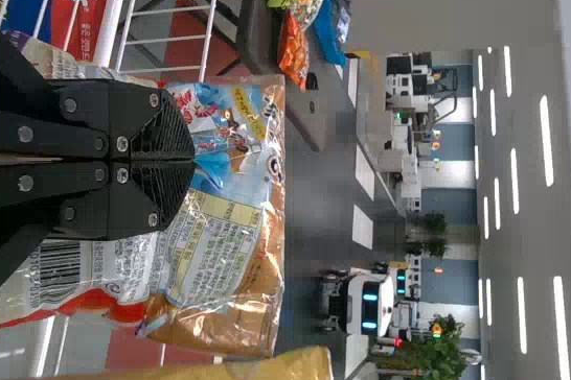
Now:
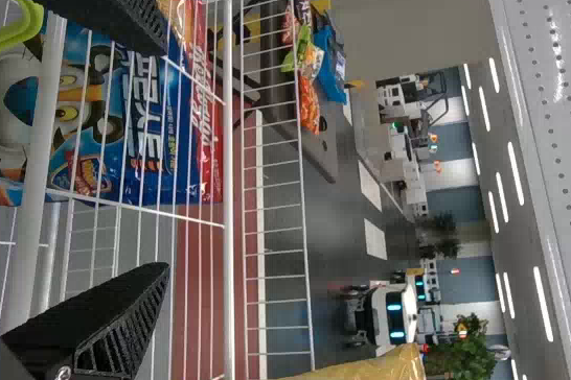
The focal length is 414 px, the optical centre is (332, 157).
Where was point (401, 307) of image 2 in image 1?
[377, 298]
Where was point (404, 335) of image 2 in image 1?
[376, 327]
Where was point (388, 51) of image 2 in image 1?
[400, 21]
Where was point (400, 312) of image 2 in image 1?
[375, 303]
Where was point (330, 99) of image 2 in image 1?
[327, 60]
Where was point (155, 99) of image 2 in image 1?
out of view
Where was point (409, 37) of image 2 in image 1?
[424, 7]
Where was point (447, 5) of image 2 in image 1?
out of view
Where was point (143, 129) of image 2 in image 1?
out of view
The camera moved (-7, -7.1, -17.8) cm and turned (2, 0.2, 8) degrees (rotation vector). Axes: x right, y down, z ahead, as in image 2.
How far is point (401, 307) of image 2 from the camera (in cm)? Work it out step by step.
Match in image 1: (377, 298)
Lens distortion: small
Corrected for the turn = (377, 298) rotated by (-2, -0.2, -8) degrees = (397, 307)
Parallax in x = 397 - 401 = -4 px, too small to triangulate
Estimated depth ≈ 398.6 cm
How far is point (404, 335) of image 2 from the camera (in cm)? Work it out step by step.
Match in image 1: (376, 327)
Lens distortion: small
Corrected for the turn = (376, 327) rotated by (-2, -0.2, -8) degrees = (400, 336)
Parallax in x = 400 - 404 = -4 px, too small to triangulate
Estimated depth ≈ 392.0 cm
